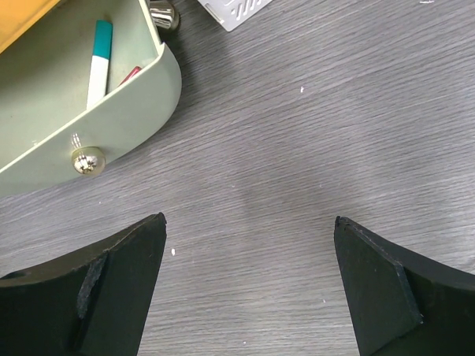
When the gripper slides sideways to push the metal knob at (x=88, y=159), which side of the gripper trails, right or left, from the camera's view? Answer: right
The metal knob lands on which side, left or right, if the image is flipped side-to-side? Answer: right
